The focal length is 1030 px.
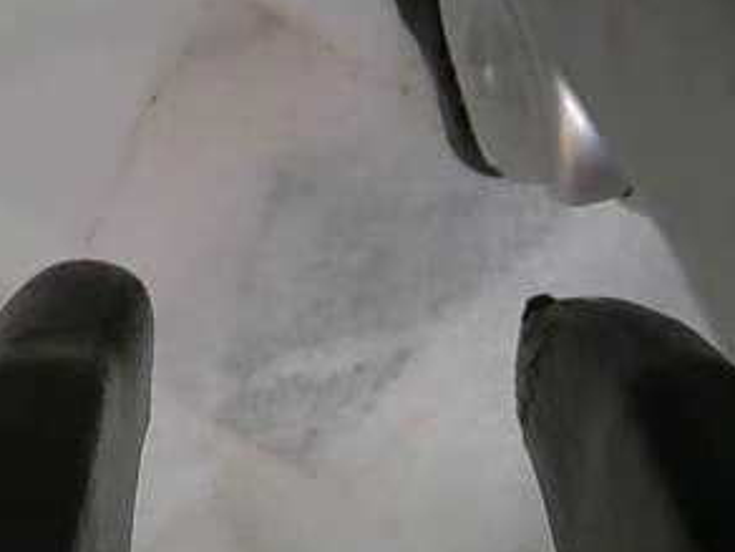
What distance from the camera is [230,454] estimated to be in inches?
27.52

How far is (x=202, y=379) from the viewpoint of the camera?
26.76 inches

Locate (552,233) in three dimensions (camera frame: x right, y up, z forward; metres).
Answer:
(0.113, 0.027, 0.653)

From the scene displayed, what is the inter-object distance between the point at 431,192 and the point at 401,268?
0.172ft

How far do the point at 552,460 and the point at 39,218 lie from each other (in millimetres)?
588

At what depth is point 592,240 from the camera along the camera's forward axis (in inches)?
25.80

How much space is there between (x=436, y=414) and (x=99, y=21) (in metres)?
0.333

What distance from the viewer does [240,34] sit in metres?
0.605

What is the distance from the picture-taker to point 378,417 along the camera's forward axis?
692 mm

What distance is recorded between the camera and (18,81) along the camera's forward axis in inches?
23.98

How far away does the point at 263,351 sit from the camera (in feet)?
2.211

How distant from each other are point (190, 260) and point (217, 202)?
1.69 inches

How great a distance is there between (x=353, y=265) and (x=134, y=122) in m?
0.165

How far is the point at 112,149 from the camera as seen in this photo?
2.052 ft

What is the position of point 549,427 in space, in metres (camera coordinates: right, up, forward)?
(0.017, -0.014, 0.098)

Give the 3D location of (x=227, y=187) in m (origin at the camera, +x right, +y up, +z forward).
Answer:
(-0.088, 0.055, 0.636)

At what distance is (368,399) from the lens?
0.688 metres

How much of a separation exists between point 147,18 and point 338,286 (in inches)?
8.10
